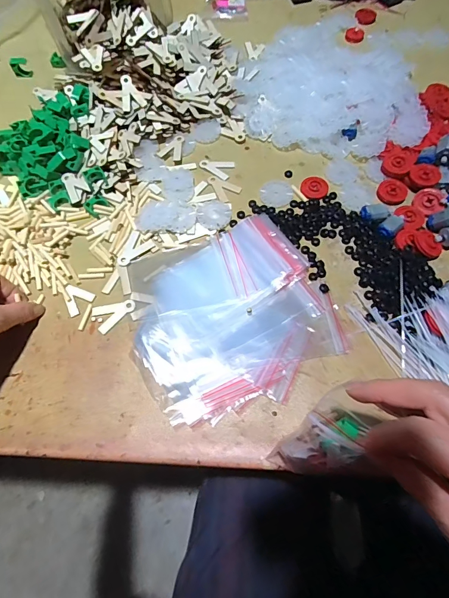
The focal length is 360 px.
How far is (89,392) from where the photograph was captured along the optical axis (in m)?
0.35

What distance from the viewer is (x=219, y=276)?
384mm

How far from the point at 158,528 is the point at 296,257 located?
836 millimetres

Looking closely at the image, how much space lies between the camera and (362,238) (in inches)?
15.92

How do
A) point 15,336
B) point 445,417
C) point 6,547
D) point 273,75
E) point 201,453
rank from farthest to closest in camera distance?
point 6,547 → point 273,75 → point 15,336 → point 201,453 → point 445,417

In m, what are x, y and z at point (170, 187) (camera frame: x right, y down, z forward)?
(-0.067, -0.138, 0.442)

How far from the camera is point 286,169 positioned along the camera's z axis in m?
0.46

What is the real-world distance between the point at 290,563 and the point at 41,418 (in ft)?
0.93

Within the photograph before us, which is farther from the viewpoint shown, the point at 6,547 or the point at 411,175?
the point at 6,547

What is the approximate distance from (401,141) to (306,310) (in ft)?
0.85

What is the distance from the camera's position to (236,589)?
0.36m

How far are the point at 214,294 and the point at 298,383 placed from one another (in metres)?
0.12

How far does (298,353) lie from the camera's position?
353mm

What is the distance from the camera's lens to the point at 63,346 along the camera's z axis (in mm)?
368

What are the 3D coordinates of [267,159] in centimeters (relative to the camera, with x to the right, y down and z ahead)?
(5.4, -17.7, 46.2)

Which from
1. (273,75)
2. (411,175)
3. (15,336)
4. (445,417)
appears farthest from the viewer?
(273,75)

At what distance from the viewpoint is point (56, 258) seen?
0.40 meters

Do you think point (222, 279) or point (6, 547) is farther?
point (6, 547)

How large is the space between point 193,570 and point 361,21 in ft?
2.58

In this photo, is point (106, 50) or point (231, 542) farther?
point (106, 50)

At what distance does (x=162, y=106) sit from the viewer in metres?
0.48

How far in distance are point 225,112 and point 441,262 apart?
1.072 ft

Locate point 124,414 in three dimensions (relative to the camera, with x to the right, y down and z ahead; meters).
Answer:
(-0.093, 0.107, 0.337)
